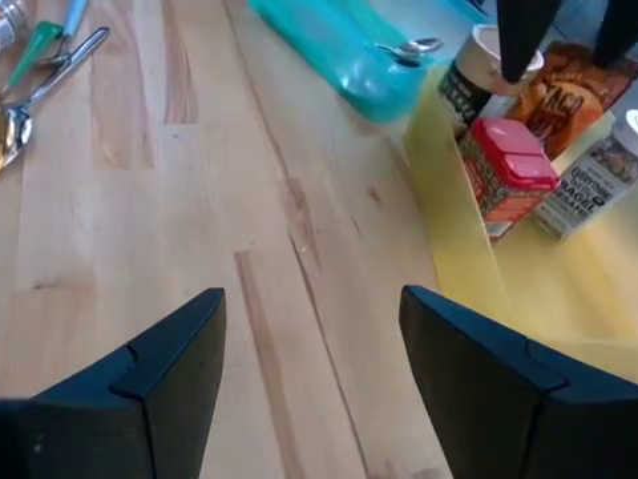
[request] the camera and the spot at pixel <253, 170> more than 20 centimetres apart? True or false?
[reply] True
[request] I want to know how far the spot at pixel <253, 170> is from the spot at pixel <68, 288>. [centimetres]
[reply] 15.9 centimetres
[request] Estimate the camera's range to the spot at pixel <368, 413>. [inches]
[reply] 10.1 inches
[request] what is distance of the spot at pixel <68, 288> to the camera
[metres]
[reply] 0.245 metres
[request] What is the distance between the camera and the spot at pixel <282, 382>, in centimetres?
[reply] 25.2 centimetres
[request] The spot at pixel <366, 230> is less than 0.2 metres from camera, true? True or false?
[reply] False
